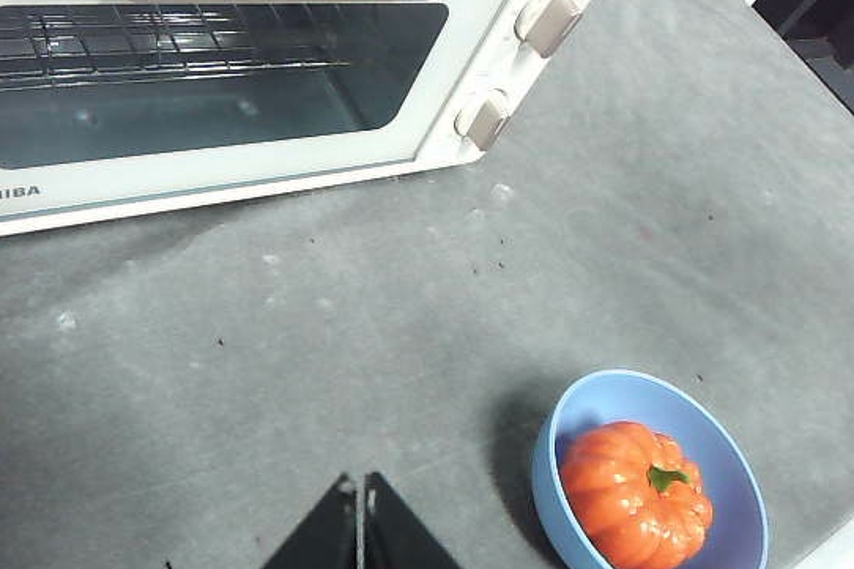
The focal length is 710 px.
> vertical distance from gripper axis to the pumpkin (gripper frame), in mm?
You need 147 mm down.
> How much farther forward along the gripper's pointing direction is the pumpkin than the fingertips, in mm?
208 mm forward.
